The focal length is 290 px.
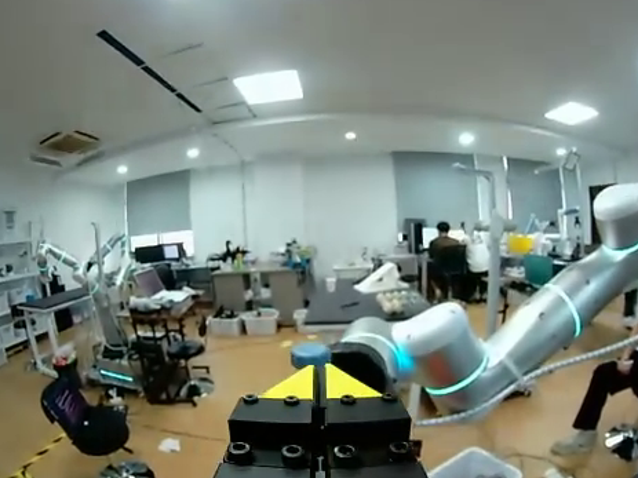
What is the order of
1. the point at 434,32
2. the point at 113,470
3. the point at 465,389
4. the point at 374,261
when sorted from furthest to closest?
the point at 374,261, the point at 434,32, the point at 113,470, the point at 465,389

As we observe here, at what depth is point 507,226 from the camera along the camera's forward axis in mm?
1616

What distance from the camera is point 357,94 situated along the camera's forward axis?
2.90 meters

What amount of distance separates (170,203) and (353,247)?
3.54 meters

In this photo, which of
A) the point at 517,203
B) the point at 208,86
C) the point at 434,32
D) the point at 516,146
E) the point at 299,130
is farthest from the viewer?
the point at 517,203

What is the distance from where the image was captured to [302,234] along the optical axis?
491.1 centimetres

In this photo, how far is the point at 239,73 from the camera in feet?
7.36

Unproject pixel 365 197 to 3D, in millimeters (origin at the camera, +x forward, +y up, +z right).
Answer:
(4988, 717, 807)

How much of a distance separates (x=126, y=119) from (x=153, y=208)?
2865 mm

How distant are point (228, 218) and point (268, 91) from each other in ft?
9.47

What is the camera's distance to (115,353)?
73.09 inches

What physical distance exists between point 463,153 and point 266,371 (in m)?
5.01

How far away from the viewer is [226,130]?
11.054ft

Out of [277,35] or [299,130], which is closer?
[277,35]

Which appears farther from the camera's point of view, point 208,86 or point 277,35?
point 208,86

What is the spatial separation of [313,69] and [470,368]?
2.63 meters

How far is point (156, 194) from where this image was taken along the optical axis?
16.696 ft

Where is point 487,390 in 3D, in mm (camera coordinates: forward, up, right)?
(317, -206, 235)

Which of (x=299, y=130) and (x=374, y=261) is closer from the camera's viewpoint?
(x=374, y=261)

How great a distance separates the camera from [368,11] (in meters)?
1.50

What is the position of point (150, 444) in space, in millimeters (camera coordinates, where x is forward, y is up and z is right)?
(1247, -1243, -1043)

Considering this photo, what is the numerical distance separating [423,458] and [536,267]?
1.66 metres

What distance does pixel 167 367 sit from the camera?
211.3 centimetres
